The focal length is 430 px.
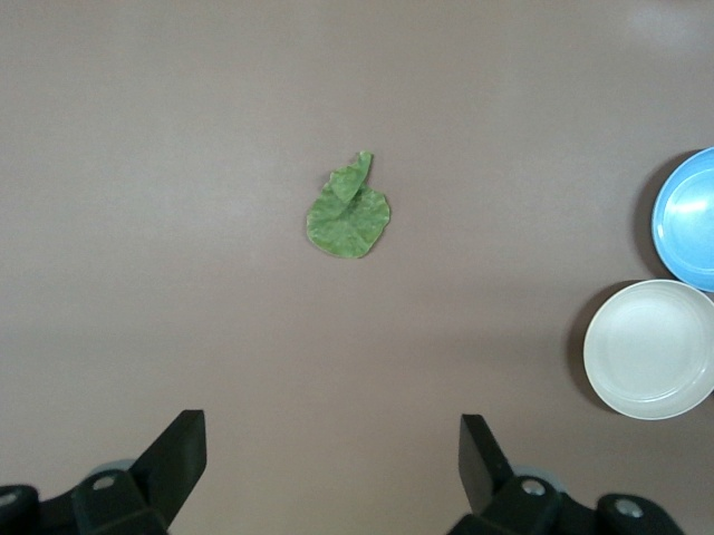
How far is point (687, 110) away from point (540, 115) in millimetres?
201

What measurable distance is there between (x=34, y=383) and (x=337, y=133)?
0.57 metres

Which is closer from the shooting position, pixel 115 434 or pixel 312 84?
pixel 312 84

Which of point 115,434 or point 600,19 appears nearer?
point 600,19

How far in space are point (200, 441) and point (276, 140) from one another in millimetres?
509

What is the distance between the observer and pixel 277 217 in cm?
60.3

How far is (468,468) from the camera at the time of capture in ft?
0.45

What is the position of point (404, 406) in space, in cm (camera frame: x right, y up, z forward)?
(6.3, -19.3, 62.3)

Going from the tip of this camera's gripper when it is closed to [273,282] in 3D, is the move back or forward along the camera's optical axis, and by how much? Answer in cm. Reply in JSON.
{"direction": "forward", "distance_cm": 44.6}

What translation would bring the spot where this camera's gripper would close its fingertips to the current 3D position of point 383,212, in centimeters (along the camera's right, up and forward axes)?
(4.1, 14.4, 43.0)

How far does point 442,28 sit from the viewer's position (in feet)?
1.90

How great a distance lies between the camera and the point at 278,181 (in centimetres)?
59.9

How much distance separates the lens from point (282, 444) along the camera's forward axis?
24.79 inches

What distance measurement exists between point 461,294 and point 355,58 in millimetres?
356

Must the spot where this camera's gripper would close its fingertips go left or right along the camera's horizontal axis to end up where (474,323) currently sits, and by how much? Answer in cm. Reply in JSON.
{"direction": "right", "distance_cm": 17.2}

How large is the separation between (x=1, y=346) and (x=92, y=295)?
0.15 meters

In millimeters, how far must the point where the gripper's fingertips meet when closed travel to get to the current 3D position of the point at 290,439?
508

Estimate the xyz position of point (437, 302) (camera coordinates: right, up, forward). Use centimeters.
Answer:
(10.9, -4.3, 61.0)

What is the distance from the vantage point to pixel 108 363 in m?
0.62

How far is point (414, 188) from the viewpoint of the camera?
59.8 centimetres

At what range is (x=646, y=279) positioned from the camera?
0.60 metres

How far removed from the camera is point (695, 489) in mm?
627

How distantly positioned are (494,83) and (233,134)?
0.36 metres

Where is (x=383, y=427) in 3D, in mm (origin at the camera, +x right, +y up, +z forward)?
(33, -225, 626)
